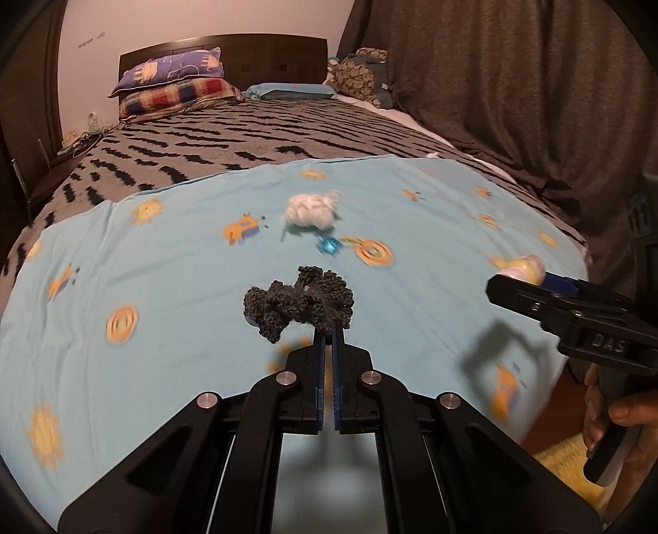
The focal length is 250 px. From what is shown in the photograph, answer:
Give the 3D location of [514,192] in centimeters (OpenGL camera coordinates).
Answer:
(55.9, 22.1, -59.9)

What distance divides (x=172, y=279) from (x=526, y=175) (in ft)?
4.10

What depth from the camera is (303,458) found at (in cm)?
13.3

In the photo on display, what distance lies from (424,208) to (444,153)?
1.727ft

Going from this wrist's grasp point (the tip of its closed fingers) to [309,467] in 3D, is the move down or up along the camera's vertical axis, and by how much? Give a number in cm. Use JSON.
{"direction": "down", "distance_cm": 10.0}

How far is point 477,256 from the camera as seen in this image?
30.4 centimetres

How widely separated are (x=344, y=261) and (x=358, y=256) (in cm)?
2.0

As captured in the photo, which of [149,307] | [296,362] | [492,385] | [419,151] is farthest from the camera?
[419,151]

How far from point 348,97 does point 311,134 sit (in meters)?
1.12

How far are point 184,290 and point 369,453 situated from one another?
22.0 centimetres

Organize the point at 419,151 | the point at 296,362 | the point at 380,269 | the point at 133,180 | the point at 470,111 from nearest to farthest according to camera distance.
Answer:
1. the point at 296,362
2. the point at 380,269
3. the point at 133,180
4. the point at 419,151
5. the point at 470,111

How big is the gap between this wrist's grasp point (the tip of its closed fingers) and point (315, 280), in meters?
0.03

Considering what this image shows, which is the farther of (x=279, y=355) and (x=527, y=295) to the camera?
(x=279, y=355)

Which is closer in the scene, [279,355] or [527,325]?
[279,355]

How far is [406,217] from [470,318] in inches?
7.23

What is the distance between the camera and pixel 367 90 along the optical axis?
1.35 m

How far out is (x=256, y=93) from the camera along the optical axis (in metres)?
1.18

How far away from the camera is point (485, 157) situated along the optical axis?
0.89 meters

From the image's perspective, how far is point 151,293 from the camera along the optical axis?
0.702 feet

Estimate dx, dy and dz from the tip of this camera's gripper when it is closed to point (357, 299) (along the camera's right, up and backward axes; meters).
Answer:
(0.027, 0.002, -0.112)

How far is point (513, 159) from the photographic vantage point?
830 mm

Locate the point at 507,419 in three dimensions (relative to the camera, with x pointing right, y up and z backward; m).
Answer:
(0.160, -0.140, -0.155)

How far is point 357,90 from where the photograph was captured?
140.3cm

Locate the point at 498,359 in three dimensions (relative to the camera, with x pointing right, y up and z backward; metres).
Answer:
(0.162, -0.092, -0.193)

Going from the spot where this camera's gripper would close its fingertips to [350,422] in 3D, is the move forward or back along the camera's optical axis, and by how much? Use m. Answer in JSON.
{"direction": "back", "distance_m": 0.065}

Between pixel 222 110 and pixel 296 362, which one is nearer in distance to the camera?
pixel 296 362

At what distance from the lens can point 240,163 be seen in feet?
1.53
